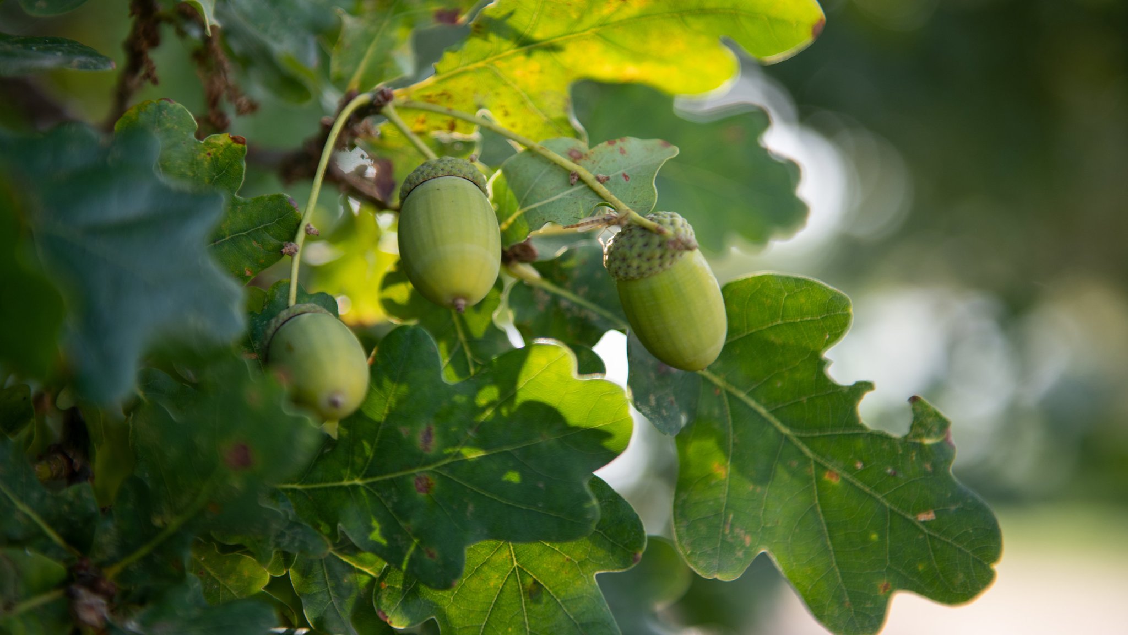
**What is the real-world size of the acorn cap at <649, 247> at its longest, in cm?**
1.7 cm.

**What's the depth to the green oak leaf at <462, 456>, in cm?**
17.1 cm.

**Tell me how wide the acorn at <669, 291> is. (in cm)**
1.7 cm.

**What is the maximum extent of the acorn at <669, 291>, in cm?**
2.7 cm.

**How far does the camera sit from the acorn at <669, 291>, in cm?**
18.0 cm.

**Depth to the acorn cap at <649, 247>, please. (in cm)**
18.3 cm.

